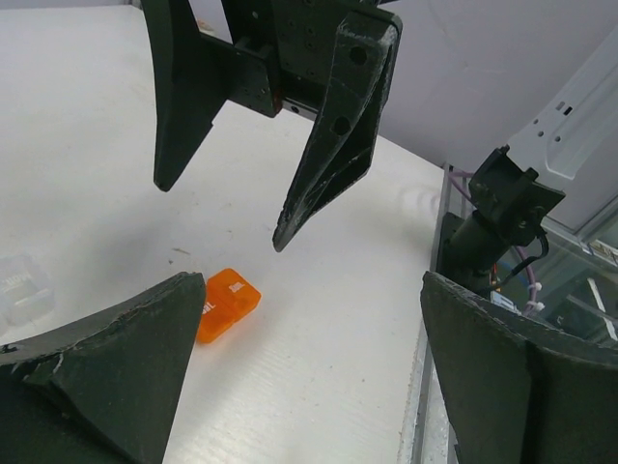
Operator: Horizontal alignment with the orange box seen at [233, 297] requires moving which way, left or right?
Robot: Left
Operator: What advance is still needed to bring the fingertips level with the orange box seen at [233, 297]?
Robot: Approximately 69 mm
